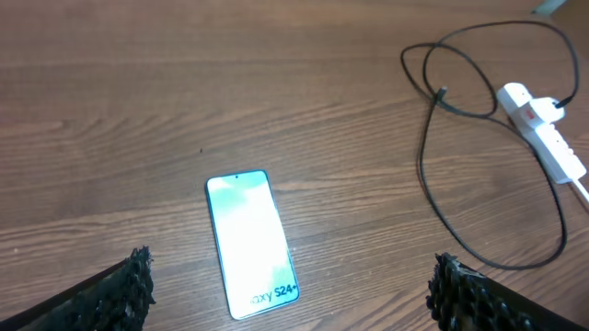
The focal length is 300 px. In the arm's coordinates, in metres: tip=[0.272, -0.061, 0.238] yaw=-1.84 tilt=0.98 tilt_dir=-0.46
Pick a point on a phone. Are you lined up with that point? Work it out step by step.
Phone: pixel (260, 281)
Spot straight below the gripper: (228, 308)
Gap right in the image ~ 0.031 m
Gap up in the image ~ 0.027 m
Image right, in the arm's axes = (cos(yaw), sin(yaw)) = (cos(-1.84), sin(-1.84)) = (-0.266, -0.964)
Image up, in the arm's axes = (-sin(yaw), cos(yaw)) = (0.964, -0.266)
Move = gap right * image right + gap up * image up = 0.031 * (-0.266, -0.964) + 0.027 * (0.964, -0.266) = (0.018, -0.037) m
Goal = tip + move = (0.272, -0.061) + (0.018, -0.037) = (0.290, -0.098) m
Length of the move = sqrt(0.018**2 + (-0.037)**2) = 0.041 m
Lined up (within 0.02 m)? 0.041 >= 0.02, so no
